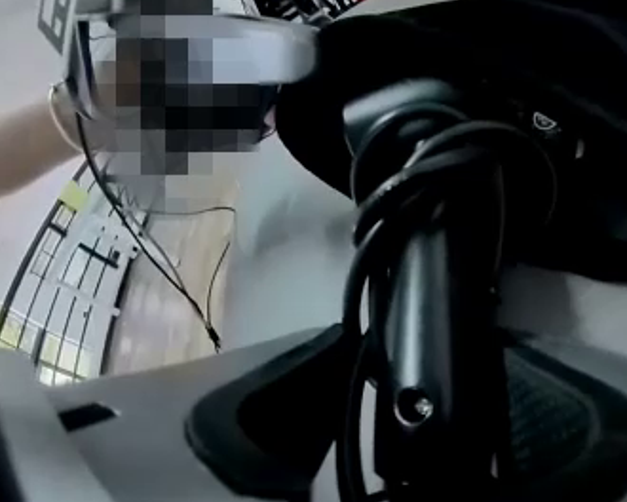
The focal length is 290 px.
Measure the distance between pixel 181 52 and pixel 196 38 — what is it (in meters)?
0.011

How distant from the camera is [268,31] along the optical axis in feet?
0.330

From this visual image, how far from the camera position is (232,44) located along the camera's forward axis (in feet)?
0.349

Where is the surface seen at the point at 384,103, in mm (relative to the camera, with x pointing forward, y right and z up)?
(103, 26, 59)

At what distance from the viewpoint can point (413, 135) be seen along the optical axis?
0.103 metres

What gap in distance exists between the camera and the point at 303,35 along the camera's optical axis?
0.342ft

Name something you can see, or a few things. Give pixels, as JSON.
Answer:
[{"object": "bag", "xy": [601, 92]}, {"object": "hair dryer", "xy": [430, 282]}]

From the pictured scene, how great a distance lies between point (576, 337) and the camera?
85mm

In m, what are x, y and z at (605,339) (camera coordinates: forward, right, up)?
(0.070, 0.101, -0.040)

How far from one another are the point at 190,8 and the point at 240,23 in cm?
7.8

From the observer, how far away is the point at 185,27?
0.107 meters

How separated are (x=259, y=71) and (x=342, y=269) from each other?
0.117m

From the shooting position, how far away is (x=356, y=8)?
48.2cm

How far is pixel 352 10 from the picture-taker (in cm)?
49.7
